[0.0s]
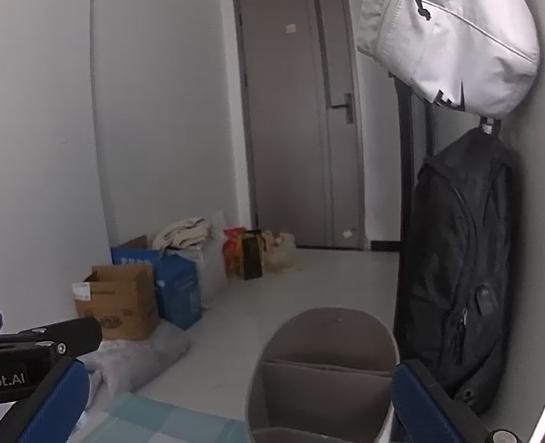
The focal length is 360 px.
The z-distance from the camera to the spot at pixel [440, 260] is 0.41m.
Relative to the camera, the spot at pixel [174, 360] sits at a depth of 1.20m.
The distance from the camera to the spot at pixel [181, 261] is 1.50m.
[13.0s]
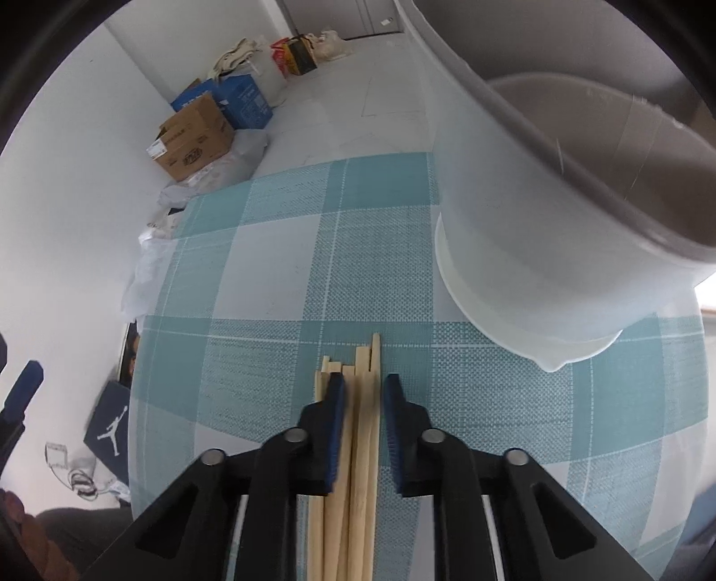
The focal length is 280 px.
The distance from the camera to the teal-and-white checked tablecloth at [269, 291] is 0.16m.
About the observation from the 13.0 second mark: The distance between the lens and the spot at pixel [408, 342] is 0.13m.
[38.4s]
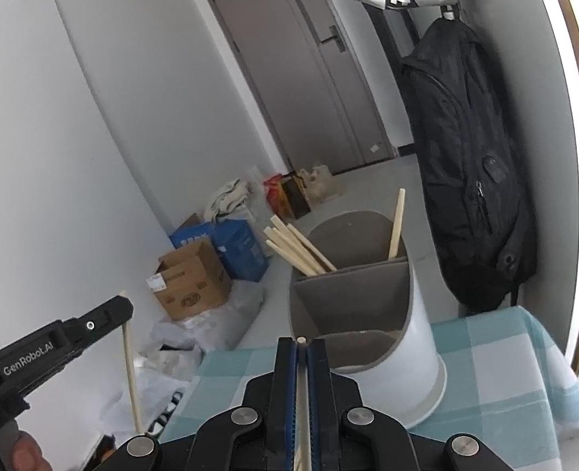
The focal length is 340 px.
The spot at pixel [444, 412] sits 0.25m from the camera.
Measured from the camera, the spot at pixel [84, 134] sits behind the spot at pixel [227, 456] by 1.08m.
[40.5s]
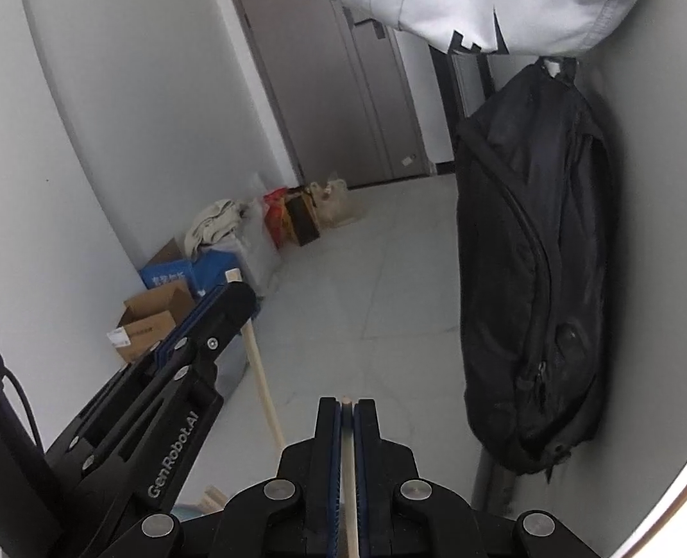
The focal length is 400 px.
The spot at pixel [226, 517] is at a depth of 0.06m.
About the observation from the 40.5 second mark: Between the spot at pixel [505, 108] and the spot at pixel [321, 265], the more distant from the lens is the spot at pixel [321, 265].
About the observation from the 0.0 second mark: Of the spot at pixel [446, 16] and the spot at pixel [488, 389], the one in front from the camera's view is the spot at pixel [446, 16].
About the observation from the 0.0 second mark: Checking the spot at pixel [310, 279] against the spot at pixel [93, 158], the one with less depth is the spot at pixel [93, 158].
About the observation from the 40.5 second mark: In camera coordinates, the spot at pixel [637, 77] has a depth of 0.18m.
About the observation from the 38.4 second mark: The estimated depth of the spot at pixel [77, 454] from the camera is 0.77m.
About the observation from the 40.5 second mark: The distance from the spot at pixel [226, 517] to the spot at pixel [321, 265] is 1.64m.
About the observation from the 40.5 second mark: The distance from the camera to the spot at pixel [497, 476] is 0.69m.
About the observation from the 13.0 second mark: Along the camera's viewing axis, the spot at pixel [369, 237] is 0.15m out.
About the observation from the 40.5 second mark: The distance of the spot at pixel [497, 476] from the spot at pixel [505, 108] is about 0.70m.
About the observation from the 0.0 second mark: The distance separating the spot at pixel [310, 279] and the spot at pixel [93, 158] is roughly 1.30m.
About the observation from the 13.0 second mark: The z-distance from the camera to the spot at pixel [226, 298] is 0.16m.
